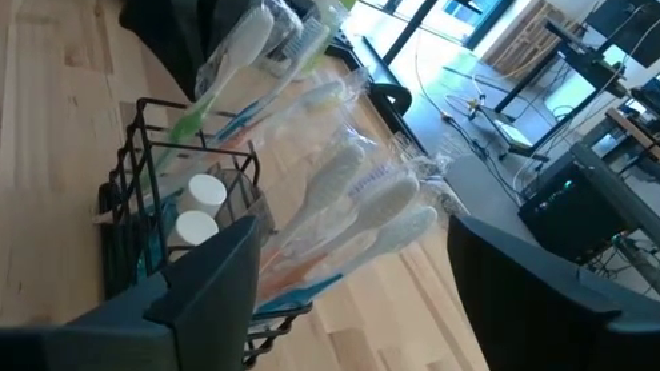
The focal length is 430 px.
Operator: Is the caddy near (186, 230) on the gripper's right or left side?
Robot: Left
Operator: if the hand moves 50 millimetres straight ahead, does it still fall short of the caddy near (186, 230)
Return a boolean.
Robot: True
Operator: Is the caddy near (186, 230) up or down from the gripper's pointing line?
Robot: Down
